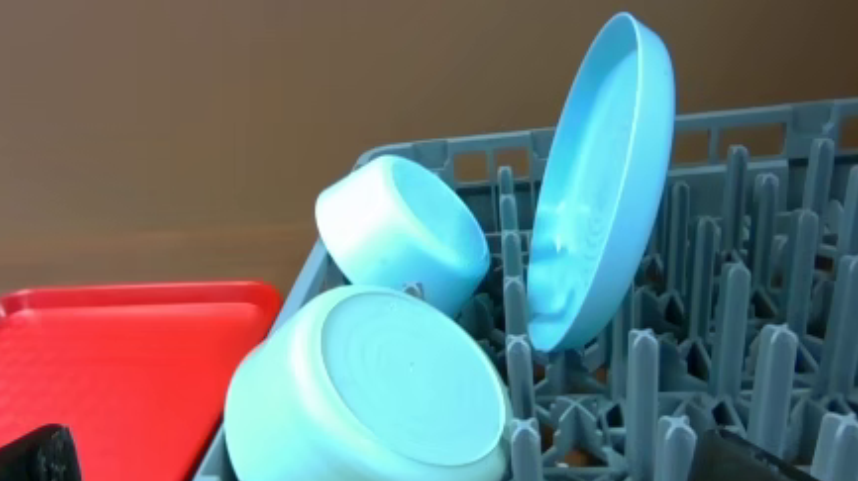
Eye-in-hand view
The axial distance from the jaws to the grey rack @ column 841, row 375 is 7 inches.
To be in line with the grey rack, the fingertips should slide 9 inches right.
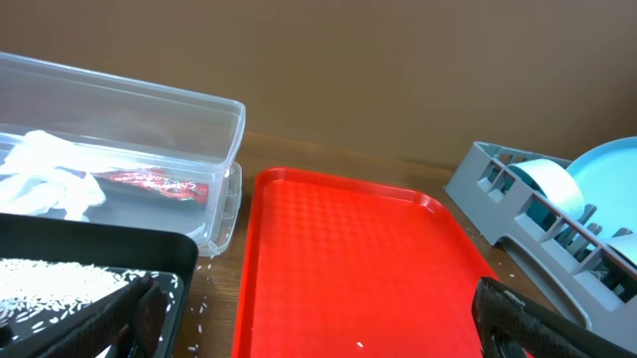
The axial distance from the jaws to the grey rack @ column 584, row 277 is 8 inches.
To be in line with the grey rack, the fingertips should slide 12 inches right.
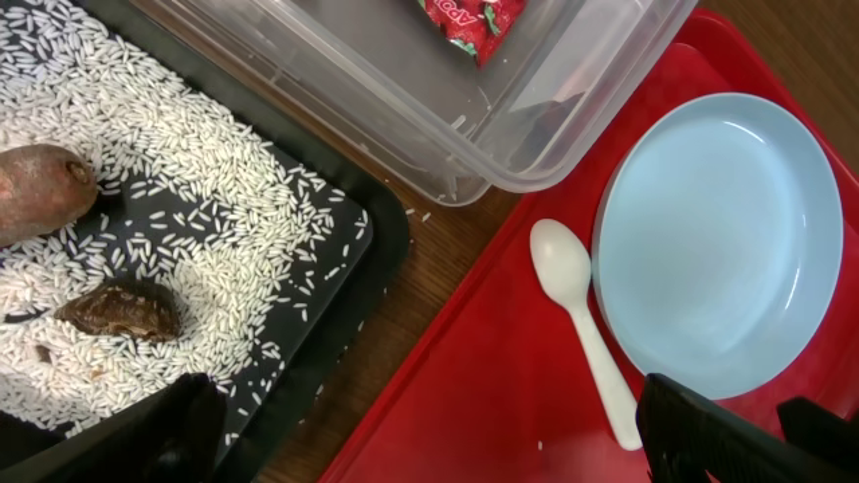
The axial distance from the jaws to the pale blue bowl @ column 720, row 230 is 7 inches.
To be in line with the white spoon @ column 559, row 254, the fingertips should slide 3 inches right.
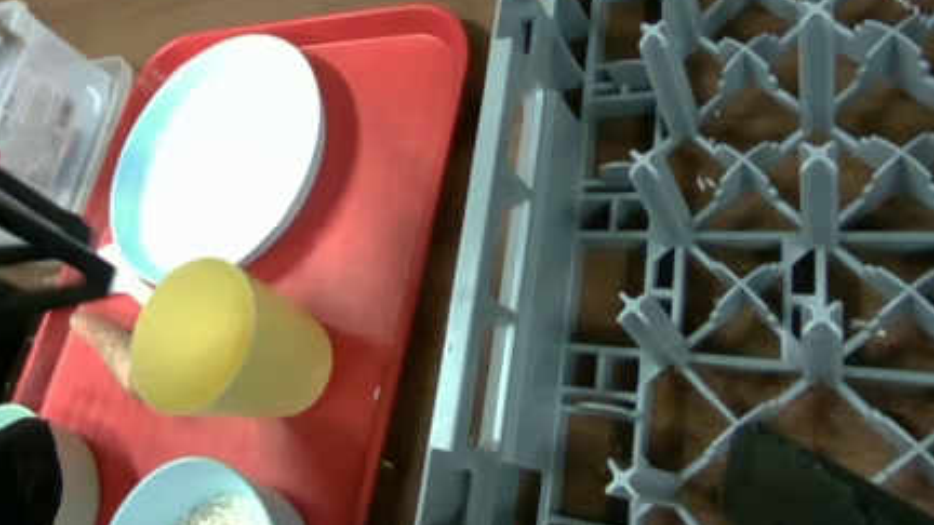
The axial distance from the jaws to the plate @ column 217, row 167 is 15 inches.
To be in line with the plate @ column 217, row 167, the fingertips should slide 5 inches left.
